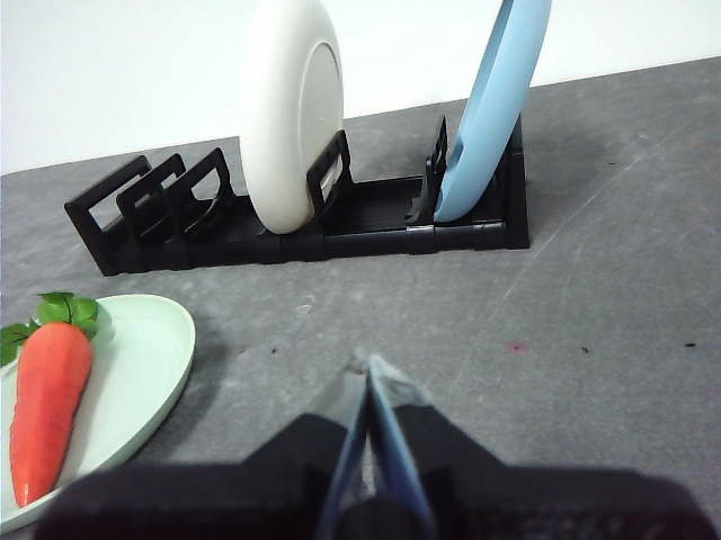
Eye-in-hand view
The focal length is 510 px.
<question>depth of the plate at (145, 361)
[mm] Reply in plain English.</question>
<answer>The image puts the plate at (145, 361) at a depth of 361 mm.</answer>
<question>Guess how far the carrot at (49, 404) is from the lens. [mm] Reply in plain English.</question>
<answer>In camera coordinates, the carrot at (49, 404) has a depth of 302 mm.</answer>
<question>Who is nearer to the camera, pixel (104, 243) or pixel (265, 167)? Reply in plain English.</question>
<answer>Comparing how far pixel (104, 243) and pixel (265, 167) are from the camera, the nearer is pixel (265, 167).</answer>
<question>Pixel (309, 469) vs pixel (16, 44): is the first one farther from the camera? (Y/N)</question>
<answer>N.</answer>
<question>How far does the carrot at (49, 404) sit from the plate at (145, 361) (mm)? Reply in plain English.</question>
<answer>distance from the plate at (145, 361) to the carrot at (49, 404) is roughly 69 mm</answer>
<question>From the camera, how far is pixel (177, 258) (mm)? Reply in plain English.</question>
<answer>The distance from the camera to pixel (177, 258) is 471 mm.</answer>
